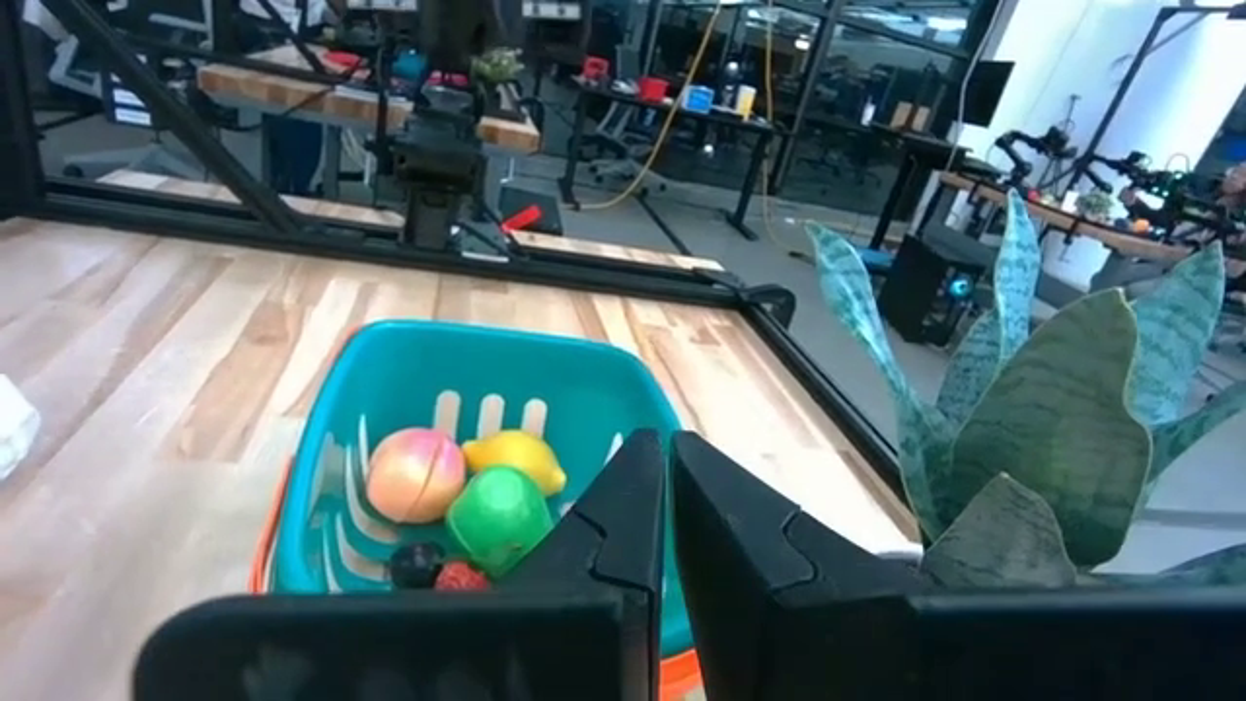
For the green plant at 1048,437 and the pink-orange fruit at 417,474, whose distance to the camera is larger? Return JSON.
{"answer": "pink-orange fruit"}

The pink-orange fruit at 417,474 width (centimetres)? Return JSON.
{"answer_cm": 6.0}

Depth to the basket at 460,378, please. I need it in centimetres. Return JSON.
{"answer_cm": 45.8}

